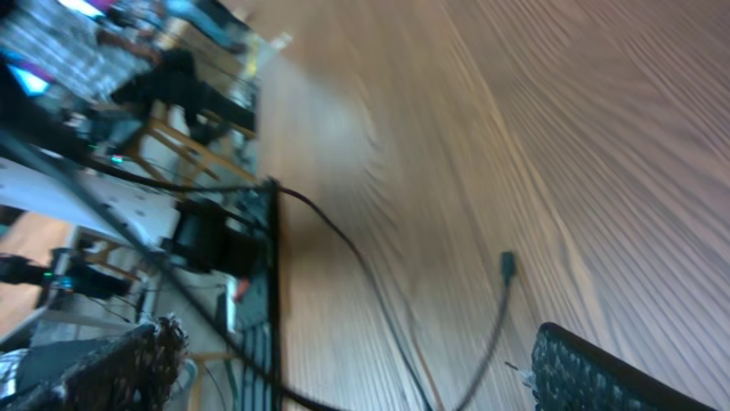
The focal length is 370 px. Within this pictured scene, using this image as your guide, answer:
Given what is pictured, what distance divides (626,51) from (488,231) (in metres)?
0.22

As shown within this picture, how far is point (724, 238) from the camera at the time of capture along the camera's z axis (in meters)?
0.26

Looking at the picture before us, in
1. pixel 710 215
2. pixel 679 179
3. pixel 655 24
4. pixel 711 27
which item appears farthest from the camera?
pixel 655 24

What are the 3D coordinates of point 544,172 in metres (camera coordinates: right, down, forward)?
(0.181, -0.030, 0.364)

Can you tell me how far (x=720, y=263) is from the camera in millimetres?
260

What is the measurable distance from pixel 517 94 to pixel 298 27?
2.050 ft

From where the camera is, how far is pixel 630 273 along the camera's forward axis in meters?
0.29

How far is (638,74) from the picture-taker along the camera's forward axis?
1.139 ft

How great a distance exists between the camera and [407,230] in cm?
43.8

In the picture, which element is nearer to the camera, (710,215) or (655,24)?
(710,215)

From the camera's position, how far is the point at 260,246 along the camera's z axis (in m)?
0.54

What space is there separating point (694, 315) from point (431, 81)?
38.4 cm

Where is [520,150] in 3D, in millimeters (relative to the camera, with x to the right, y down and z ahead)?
(168, -56, 390)

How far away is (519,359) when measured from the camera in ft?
1.02

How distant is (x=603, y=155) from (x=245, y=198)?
0.51 meters

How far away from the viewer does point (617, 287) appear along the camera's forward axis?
0.952ft

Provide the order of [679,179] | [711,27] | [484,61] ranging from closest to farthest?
[679,179], [711,27], [484,61]

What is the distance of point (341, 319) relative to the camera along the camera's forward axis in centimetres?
44.5

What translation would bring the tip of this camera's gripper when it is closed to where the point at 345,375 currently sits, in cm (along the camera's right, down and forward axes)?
(-1.8, 15.6, 31.5)

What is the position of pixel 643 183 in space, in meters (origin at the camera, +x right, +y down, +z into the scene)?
(0.237, -0.017, 0.308)

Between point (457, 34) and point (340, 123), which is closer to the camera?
point (457, 34)

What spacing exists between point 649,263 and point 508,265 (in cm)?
10.8

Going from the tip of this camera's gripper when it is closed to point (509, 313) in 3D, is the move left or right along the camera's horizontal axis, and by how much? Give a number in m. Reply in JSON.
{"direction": "right", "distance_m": 0.133}

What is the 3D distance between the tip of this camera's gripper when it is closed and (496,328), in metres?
0.28

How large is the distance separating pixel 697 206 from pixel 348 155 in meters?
0.40

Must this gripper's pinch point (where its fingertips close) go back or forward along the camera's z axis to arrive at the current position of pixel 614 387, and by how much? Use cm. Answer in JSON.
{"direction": "back", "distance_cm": 2.9}
